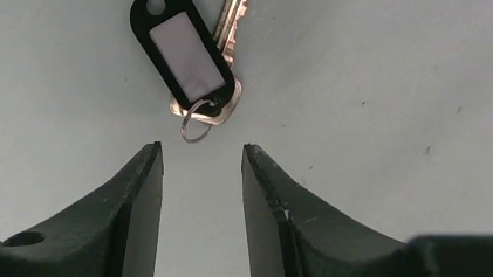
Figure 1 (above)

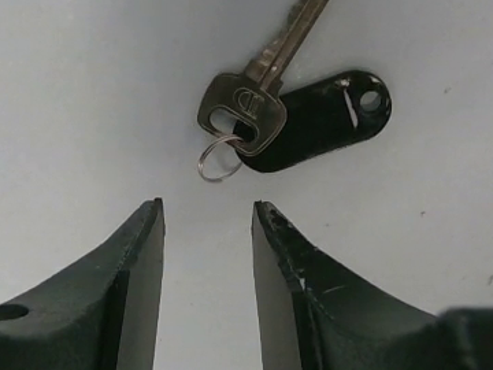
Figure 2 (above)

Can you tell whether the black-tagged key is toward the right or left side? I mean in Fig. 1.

left

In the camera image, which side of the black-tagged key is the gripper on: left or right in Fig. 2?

left

